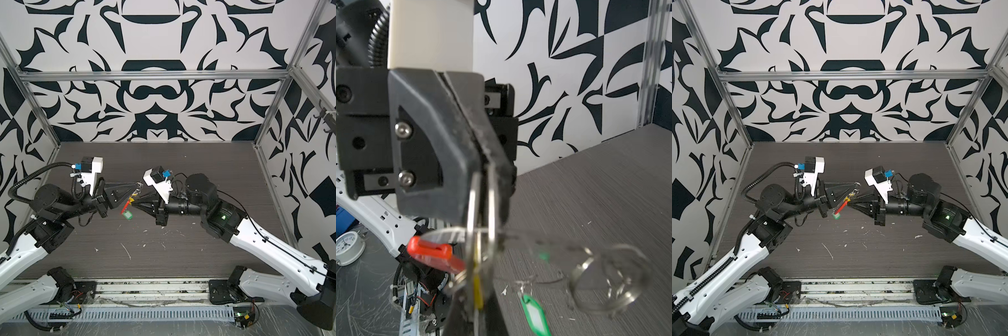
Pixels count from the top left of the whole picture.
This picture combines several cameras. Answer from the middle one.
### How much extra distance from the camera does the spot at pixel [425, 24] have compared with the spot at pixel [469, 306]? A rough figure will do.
0.03 metres

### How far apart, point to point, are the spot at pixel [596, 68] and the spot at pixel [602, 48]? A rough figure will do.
0.05 metres

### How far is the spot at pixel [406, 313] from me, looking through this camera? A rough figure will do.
0.44 metres

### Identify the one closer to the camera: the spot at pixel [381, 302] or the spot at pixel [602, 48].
The spot at pixel [381, 302]

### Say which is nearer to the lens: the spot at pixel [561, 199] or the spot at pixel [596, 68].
The spot at pixel [561, 199]

